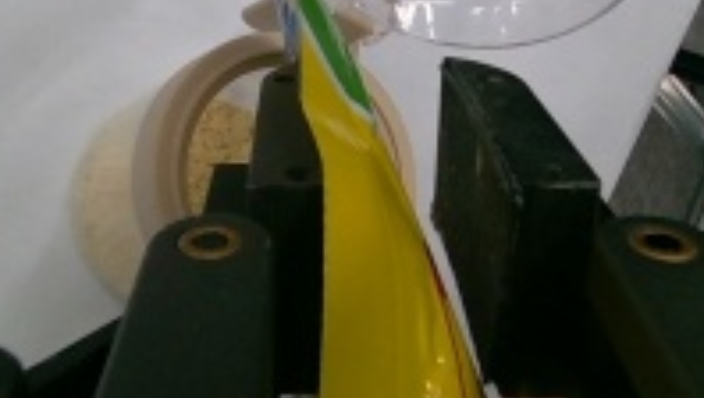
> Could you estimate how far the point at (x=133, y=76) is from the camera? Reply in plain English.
About 27.8 centimeters from the camera.
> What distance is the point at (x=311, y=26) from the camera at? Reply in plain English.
About 11.6 centimeters from the camera.
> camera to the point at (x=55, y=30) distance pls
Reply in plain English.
I'd say 26.4 centimeters.
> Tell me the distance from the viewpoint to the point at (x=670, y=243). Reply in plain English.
Around 7.9 centimeters.
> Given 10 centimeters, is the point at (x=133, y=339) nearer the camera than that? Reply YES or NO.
YES.
